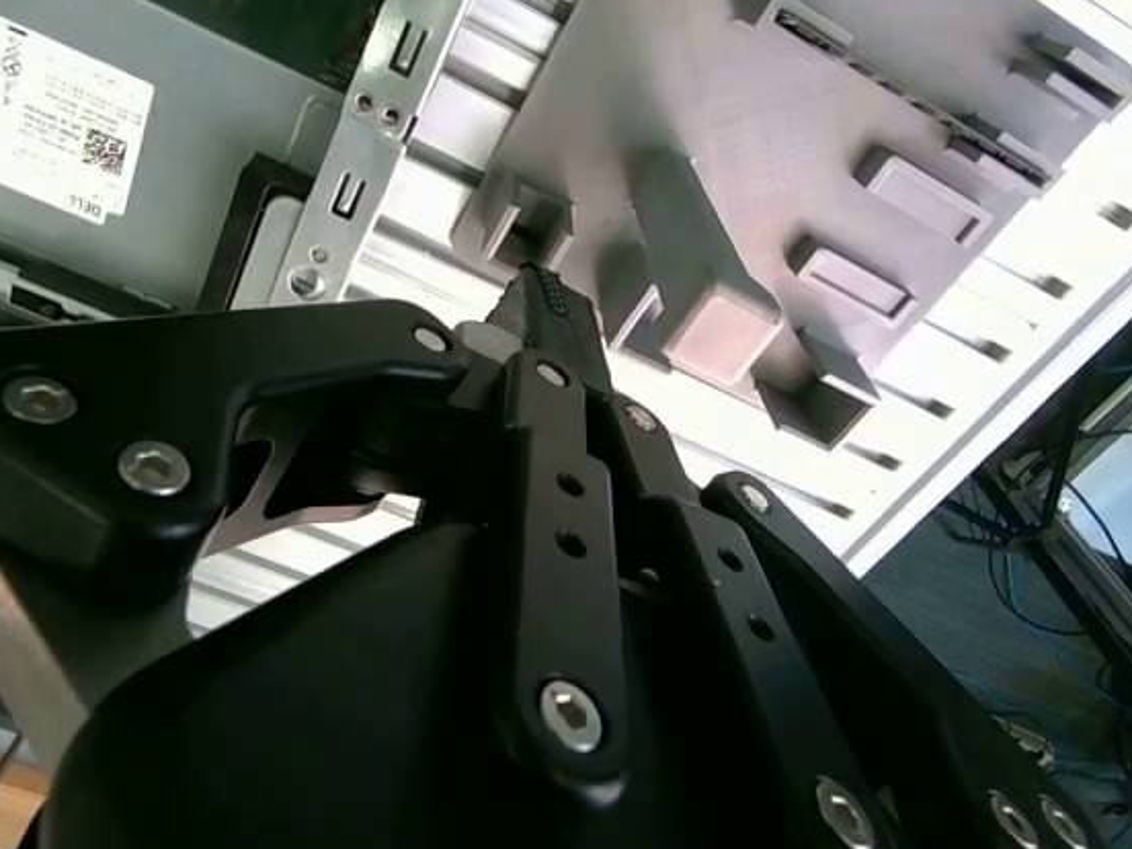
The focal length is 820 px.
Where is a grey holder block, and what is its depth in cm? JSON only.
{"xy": [823, 411], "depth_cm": 39.6}
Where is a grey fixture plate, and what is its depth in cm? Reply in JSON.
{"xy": [655, 66], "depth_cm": 33.4}
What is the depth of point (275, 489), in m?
0.108
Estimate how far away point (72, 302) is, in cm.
21.8
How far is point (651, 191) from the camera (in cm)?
34.5
